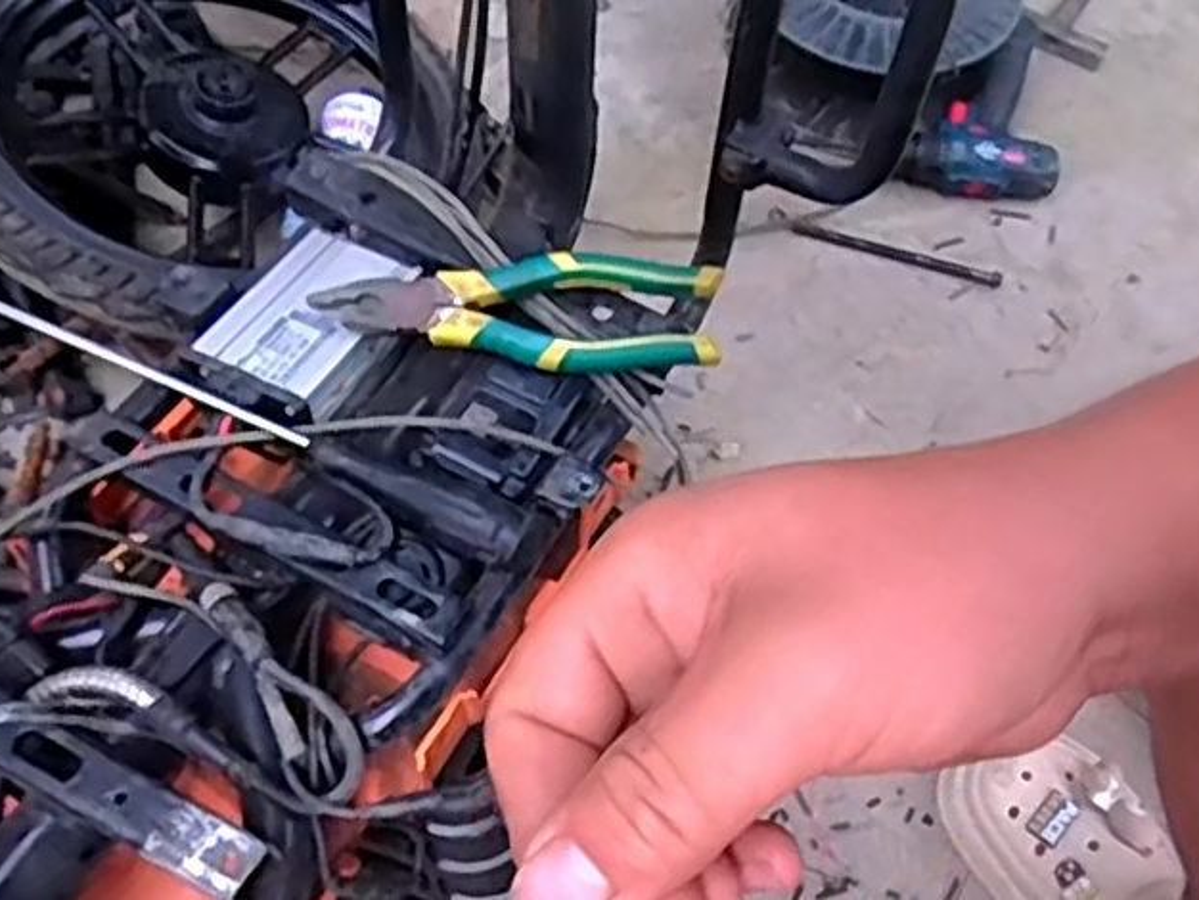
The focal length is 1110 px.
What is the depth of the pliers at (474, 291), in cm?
53.7
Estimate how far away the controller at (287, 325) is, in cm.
56.5
